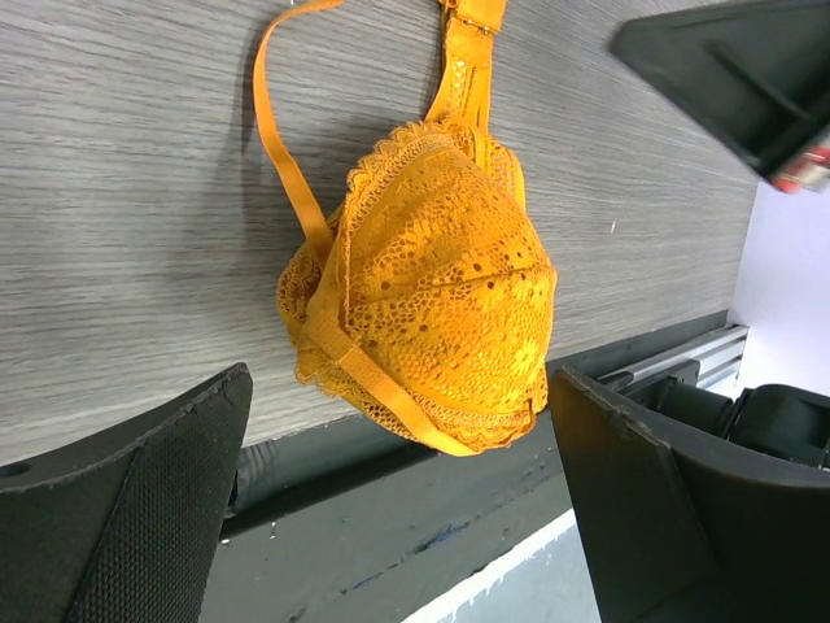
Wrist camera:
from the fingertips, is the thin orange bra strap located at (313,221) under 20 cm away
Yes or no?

Yes.

